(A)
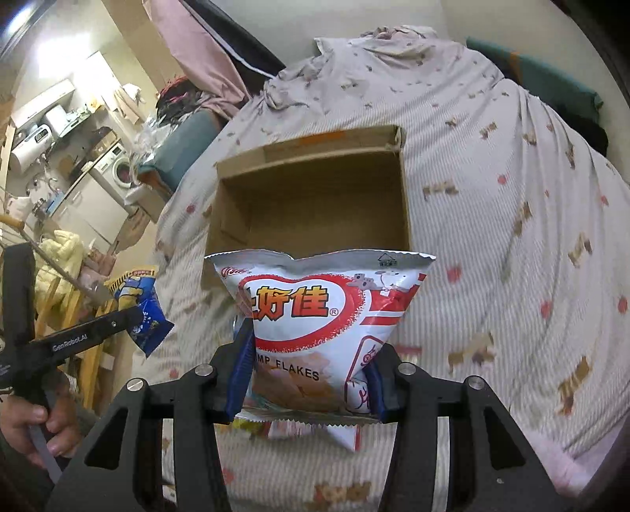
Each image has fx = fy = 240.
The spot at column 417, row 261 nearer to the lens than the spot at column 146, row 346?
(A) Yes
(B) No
A
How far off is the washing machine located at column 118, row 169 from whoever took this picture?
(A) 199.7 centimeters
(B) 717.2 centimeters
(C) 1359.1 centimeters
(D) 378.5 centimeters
A
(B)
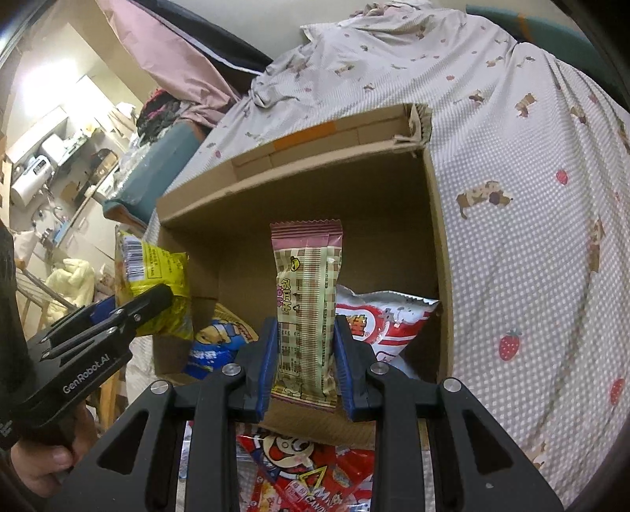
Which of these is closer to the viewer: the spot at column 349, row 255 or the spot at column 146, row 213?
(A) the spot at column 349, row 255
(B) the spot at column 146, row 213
A
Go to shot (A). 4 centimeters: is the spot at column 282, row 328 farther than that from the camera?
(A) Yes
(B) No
A
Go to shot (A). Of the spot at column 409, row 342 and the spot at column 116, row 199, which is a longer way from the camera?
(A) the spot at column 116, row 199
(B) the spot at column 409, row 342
A
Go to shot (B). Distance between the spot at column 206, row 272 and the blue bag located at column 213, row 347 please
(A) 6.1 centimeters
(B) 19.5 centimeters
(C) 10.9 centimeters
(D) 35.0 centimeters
C
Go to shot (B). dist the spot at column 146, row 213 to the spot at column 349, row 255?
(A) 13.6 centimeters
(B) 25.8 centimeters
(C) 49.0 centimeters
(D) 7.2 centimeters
C
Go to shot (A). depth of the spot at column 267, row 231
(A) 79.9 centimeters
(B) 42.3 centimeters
B
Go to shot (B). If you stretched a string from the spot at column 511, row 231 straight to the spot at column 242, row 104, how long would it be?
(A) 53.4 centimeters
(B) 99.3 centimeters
B
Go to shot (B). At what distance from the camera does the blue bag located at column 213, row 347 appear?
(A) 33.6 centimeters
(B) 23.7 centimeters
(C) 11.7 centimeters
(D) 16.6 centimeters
B
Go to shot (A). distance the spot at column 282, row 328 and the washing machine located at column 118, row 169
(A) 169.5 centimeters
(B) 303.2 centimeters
B
